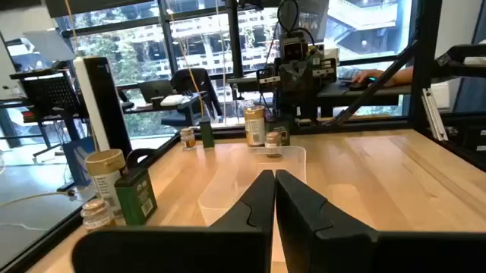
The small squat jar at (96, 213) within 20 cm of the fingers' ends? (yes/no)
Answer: no
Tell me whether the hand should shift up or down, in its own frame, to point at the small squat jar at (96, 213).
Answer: down
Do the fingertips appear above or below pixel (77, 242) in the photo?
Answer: above
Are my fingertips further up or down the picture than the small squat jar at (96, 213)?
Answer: up
